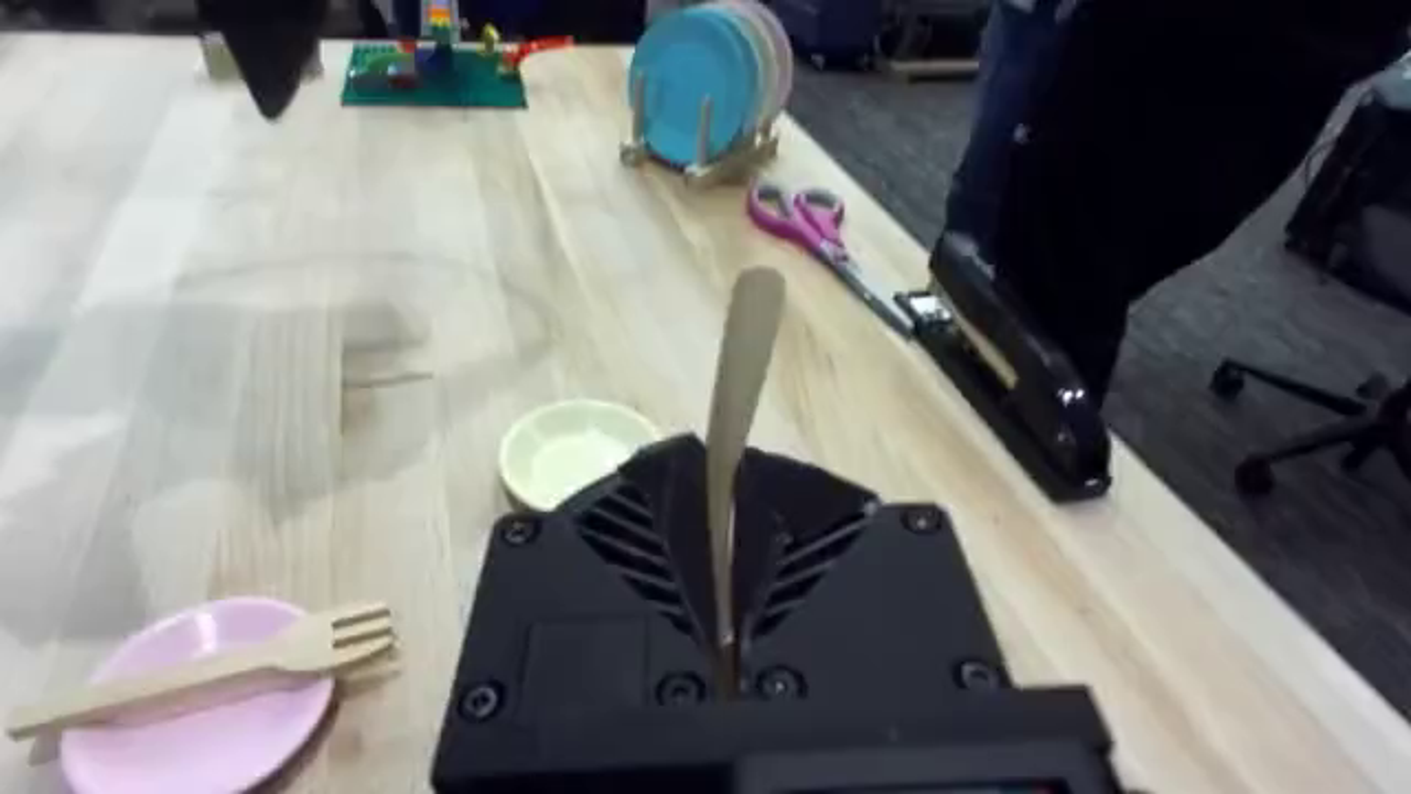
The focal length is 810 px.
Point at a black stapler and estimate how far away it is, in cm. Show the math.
Pixel: (1010, 373)
Edges: (933, 277), (1106, 488)
Span in the image = √((1106 - 933)² + (488 - 277)²) = 273 px
Actual span ≈ 16.1 cm
Depth = focal length · actual span / span in the image = 810 · 16.1 / 273 = 47.8 cm
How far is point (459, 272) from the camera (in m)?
0.51
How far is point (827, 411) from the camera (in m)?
0.45
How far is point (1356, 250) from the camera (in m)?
1.54
